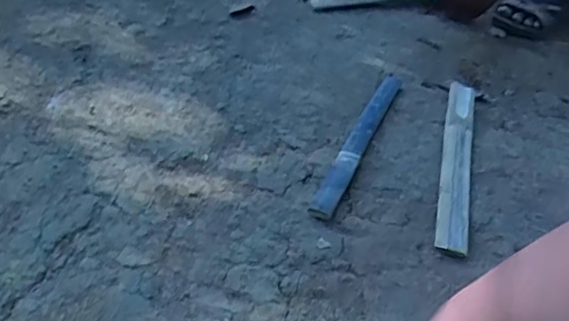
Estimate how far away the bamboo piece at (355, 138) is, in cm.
82.5
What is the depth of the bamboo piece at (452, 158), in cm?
82.2
